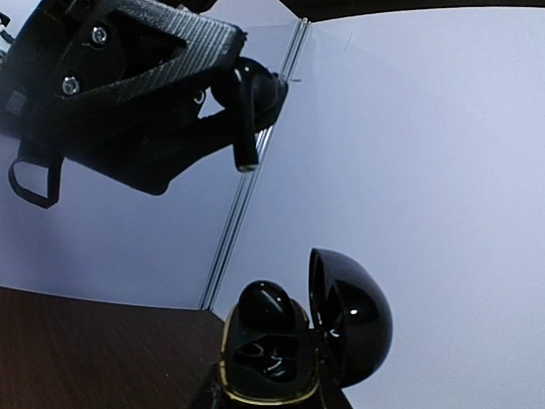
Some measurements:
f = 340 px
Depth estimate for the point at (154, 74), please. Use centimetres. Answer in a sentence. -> Seen from the camera, the point at (154, 74) lies at a depth of 8.0 cm.
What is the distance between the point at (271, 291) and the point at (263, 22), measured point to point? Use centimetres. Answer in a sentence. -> From the point at (271, 291) to the point at (263, 22) it is 94.9 cm.
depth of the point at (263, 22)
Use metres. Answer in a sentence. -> In this image, the depth of the point at (263, 22) is roughly 0.870 m.
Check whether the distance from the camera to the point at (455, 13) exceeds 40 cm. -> yes
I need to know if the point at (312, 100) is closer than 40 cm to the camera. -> no
